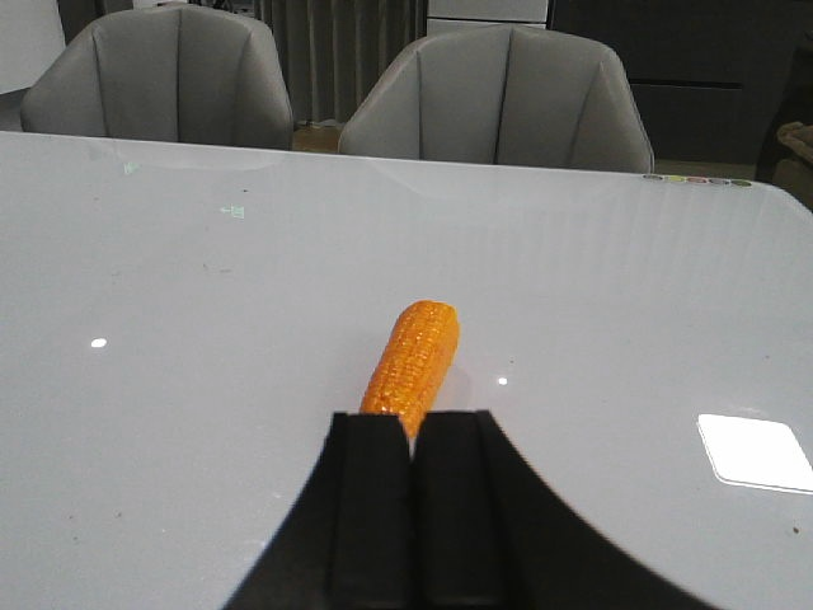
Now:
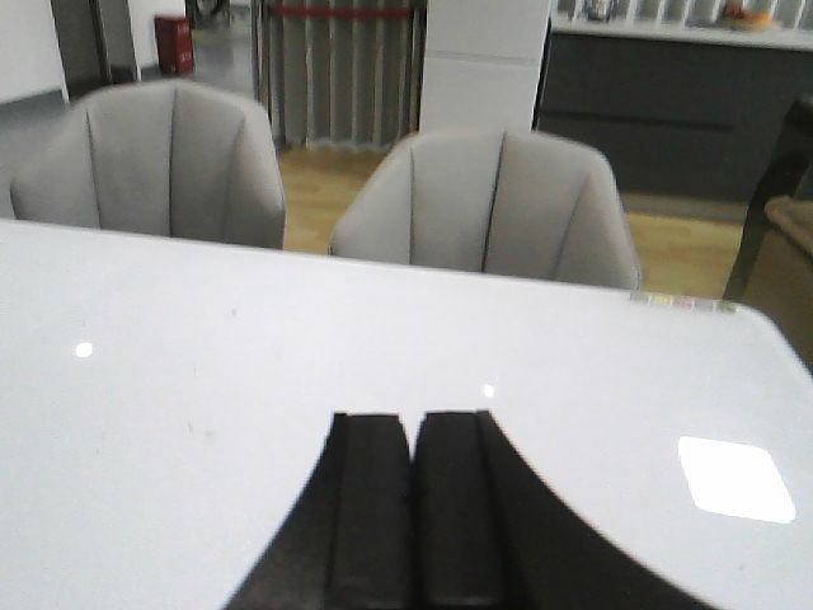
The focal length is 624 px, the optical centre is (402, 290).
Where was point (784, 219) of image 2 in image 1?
[797, 141]
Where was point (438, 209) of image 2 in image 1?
[447, 110]
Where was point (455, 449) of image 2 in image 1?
on the gripper
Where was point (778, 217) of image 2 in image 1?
[790, 141]
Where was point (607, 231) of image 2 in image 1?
[619, 119]
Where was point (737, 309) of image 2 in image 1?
[753, 183]
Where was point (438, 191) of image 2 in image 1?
[447, 91]
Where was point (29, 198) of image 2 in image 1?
[39, 120]
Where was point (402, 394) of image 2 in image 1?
[415, 240]
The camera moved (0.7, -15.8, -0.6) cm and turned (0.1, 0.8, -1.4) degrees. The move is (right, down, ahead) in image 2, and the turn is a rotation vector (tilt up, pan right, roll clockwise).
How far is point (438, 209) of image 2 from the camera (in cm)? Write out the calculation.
Match in image 1: (447, 110)
Lens distortion: small
Corrected for the turn = (447, 110) rotated by (-0.1, -0.8, 1.4) degrees = (443, 112)
Disparity in y = 112 - 209 = -97 px
Pixels from centre = 112 - 290 = -178 px
Depth = (focal length * move down - pixels from centre * move ahead) / disparity = (624 * (-15.8) - (-178) * (-0.6)) / (-97) = (-9859.2 - 106.8) / (-97) = -9966 / (-97) = 102.7 cm
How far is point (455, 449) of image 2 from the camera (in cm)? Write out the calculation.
Match in image 1: it moves with the camera, so can't triangulate
Depth: about 9.4 cm
